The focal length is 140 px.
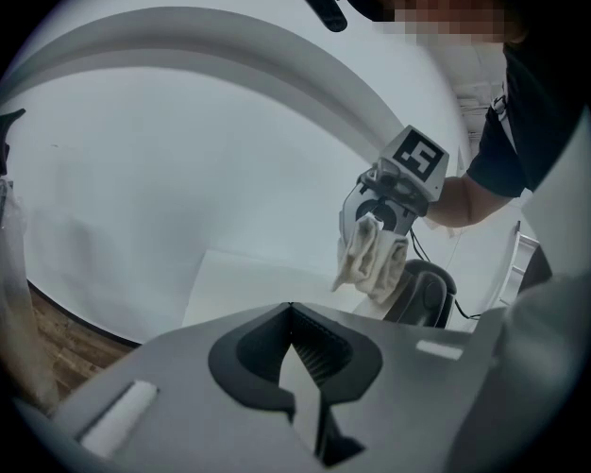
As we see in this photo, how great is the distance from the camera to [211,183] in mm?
378

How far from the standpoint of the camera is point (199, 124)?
304mm

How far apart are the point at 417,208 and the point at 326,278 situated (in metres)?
0.527

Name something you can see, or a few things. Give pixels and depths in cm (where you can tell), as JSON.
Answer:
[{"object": "kettle", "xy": [429, 290]}, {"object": "cloth", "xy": [370, 257], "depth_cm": 14.4}]

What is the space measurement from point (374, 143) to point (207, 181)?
723 mm

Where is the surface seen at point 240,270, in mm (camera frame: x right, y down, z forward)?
(-178, 110, 436)

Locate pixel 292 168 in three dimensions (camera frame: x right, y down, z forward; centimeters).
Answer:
(-1.1, -23.3, 46.0)

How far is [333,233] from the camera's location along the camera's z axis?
0.620m

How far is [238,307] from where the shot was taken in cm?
28.6

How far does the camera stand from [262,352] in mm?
73

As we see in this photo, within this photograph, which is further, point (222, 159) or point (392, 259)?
point (222, 159)

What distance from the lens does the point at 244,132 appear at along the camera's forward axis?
14.34 inches

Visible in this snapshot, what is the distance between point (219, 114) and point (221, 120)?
2.0 cm

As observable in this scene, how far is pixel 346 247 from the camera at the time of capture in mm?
181

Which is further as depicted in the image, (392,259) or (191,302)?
(191,302)

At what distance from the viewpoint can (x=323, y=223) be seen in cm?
58.0

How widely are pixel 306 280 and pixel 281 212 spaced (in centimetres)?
27.6

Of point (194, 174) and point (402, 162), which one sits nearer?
point (402, 162)
